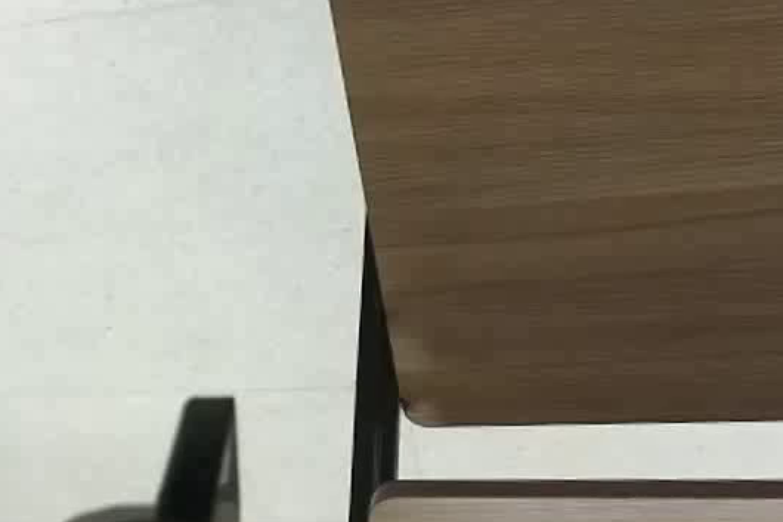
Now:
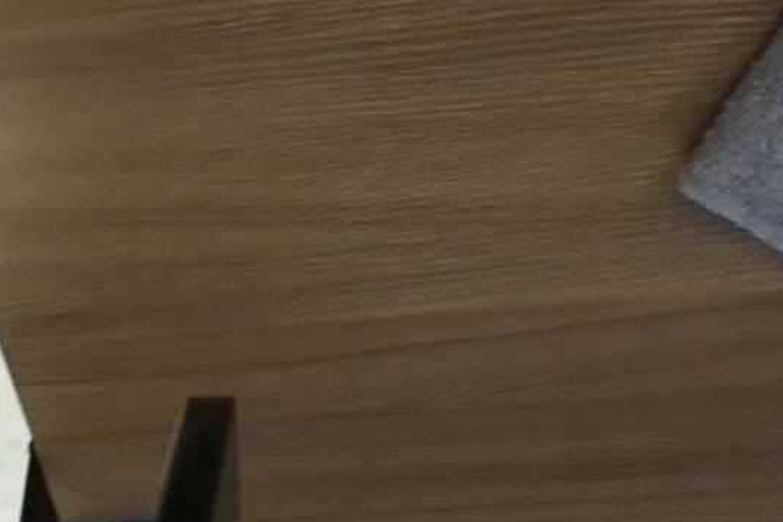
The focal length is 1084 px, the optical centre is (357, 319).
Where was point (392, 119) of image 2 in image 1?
[744, 24]
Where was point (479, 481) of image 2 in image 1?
[767, 333]
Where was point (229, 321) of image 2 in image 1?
[572, 195]
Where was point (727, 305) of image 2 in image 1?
out of view
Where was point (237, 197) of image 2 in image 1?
[598, 89]
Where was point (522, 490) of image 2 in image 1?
out of view
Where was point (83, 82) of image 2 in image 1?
out of view
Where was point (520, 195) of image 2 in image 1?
out of view
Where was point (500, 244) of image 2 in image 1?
out of view
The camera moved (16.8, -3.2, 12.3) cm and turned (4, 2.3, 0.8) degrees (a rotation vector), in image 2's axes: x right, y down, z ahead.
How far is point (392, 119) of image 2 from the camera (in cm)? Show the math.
Match in image 1: (744, 24)
Lens distortion: small
With the camera's turn undone = (744, 24) rotated by (-4, -2.3, -0.8) degrees = (686, 102)
Parallax in x = 686 - 392 = 294 px
Pixels from centre = 686 - 357 = 329 px
Depth = (focal length * move right - pixels from centre * move ahead) / parallax = (1084 * 16.8 - 329 * 12.3) / 294 = (18211.2 - 4046.7) / 294 = 14164.5 / 294 = 48.2 cm
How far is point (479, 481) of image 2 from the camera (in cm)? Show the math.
Match in image 1: (767, 333)
Lens distortion: small
With the camera's turn undone = (767, 333) rotated by (-4, -2.3, -0.8) degrees = (720, 403)
Parallax in x = 720 - 479 = 241 px
Pixels from centre = 720 - 357 = 363 px
Depth = (focal length * move right - pixels from centre * move ahead) / parallax = (1084 * 16.8 - 363 * 12.3) / 241 = (18211.2 - 4464.9) / 241 = 13746.3 / 241 = 57.0 cm
